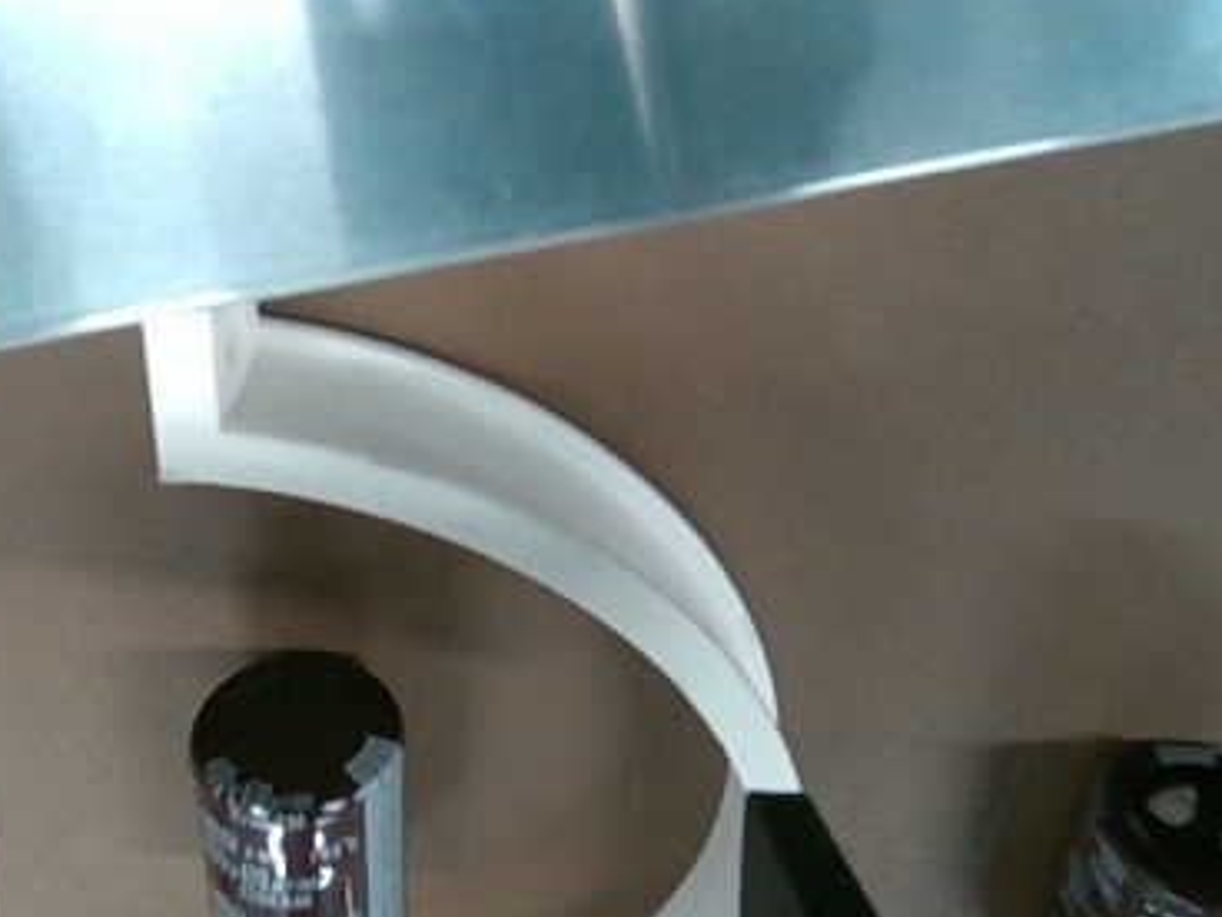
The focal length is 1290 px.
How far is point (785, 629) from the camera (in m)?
0.186
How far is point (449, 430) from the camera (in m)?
0.153
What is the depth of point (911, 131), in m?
0.106
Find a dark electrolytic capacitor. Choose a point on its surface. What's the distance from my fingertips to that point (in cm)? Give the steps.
Where the fingertips would meet: at (361, 860), depth ≈ 16.4 cm
Dark electrolytic capacitor: at (293, 845), depth ≈ 17.1 cm
Ahead = object depth - fingertip depth = 17.1 - 16.4 = 0.7 cm
Right of the fingertips ≈ -0.9 cm
Down from the fingertips ≈ 0.1 cm
Total distance = sqrt(ahead^2 + right^2 + down^2) = sqrt(0.7^2 + (-0.9)^2 + 0.1^2) = 1.1 cm
